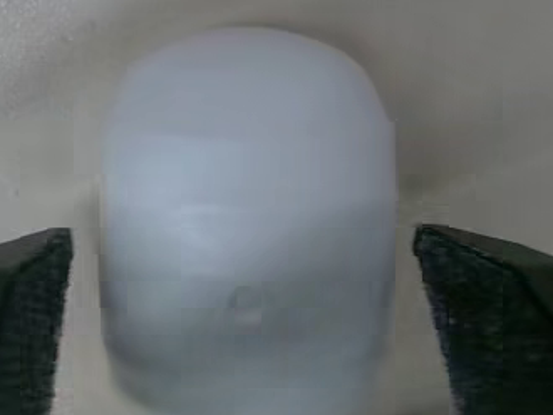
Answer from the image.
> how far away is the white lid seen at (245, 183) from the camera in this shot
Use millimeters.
about 81 mm
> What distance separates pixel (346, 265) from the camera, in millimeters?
about 86 mm
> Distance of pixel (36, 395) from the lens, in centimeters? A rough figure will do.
about 8 cm
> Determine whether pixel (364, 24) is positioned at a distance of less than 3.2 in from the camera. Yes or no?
no
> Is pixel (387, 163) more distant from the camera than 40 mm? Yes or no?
yes
